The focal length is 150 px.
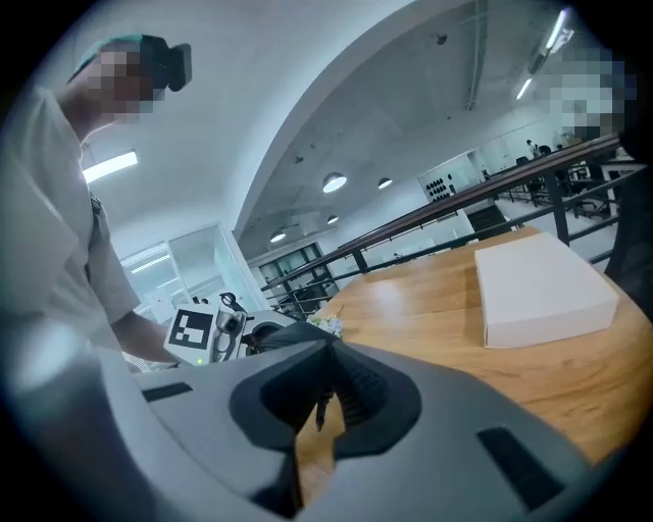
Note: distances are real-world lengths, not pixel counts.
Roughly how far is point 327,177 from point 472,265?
2.925 m

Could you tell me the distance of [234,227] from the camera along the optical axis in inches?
95.29

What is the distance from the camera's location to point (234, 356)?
169 mm

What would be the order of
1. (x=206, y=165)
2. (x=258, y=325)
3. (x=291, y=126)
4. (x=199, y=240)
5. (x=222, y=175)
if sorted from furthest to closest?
(x=199, y=240) → (x=222, y=175) → (x=206, y=165) → (x=291, y=126) → (x=258, y=325)

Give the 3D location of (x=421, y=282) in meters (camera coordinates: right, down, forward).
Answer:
(0.338, 0.066, 0.512)

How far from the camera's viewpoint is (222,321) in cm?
17.6

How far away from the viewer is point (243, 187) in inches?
69.36

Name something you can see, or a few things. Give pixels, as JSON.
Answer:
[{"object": "case", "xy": [544, 285]}]

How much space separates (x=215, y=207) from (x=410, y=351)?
321.3cm

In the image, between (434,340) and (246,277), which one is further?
(246,277)

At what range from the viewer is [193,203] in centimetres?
202.3

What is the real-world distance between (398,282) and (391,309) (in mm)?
191

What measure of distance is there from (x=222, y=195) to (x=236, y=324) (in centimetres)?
301.7

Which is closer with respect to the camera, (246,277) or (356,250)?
(356,250)

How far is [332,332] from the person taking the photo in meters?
0.429

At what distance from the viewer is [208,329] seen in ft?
0.527

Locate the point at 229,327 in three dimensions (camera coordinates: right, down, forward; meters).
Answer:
(-0.136, 0.086, 0.180)

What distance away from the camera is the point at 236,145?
1.457 metres
